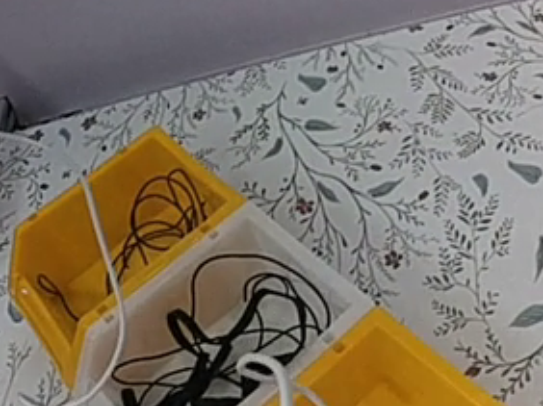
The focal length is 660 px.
What's the as-the-crow-flies distance from the surface at (172, 10) to the surface at (490, 24)? Tell me briefly.
=> About 334 mm apart.
Does the surface at (27, 310) lie farther from the camera than the surface at (66, 104)? Answer yes or no.
=> no
The surface at (449, 112) from the surface at (27, 310), distance? Tell me briefly.
=> approx 392 mm
Compared with the surface at (490, 24), is the surface at (129, 381) closer to the camera? Answer yes or no.
=> yes
How far off is the surface at (439, 177) from whoever took this picture? Tell me briefly.
=> Maybe 522 mm.
Compute the depth of the surface at (449, 112) in camera coordinates. Tell me briefly.
=> Roughly 563 mm.
Estimate the true distance between the surface at (129, 381) and the surface at (66, 104). Tell me briefly.
=> Straight line: 422 mm.
